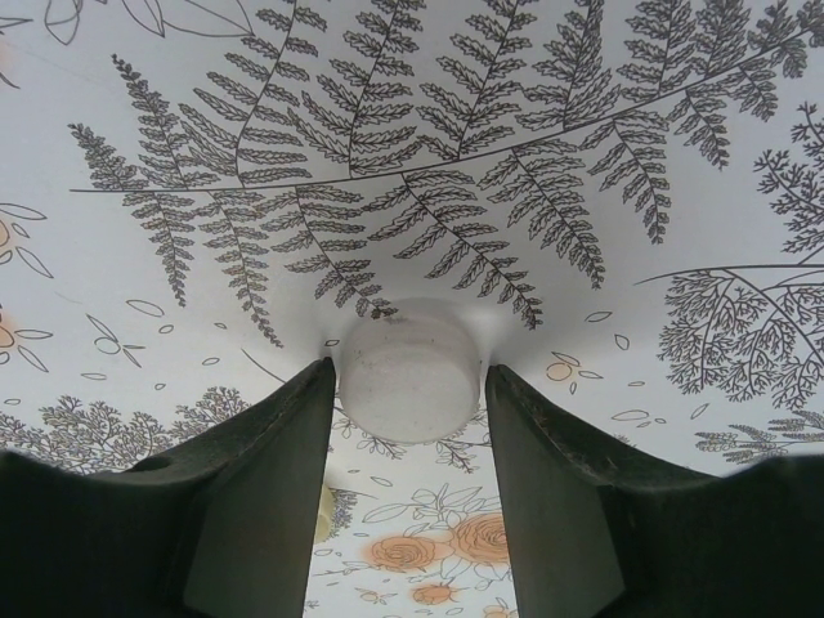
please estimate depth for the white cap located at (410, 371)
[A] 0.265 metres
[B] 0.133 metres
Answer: [B]
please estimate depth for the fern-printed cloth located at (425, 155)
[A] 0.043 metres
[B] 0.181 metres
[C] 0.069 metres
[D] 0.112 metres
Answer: [D]
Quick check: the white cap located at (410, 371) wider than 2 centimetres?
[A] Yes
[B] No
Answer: [A]
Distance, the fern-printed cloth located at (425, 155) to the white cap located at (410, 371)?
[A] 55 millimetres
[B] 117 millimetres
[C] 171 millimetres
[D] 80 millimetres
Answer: [A]
